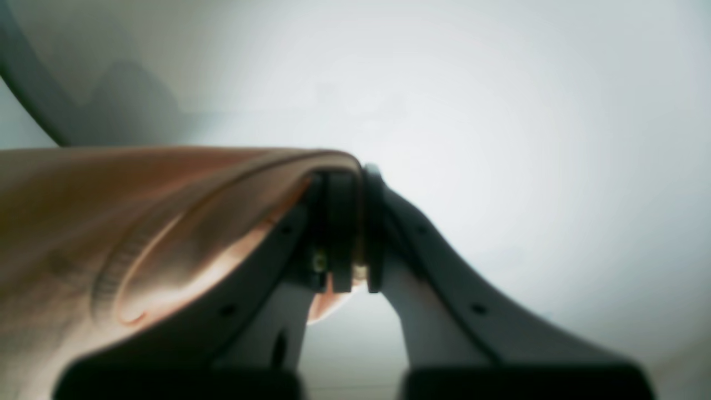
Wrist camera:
From the viewpoint of this photo, the spot at pixel x=220, y=310 is 0.059 metres away.
Looking through the camera, the spot at pixel x=193, y=335 is about 0.052 metres away.
From the spot at pixel x=187, y=348 to the spot at pixel x=193, y=335 it is 0.003 metres.
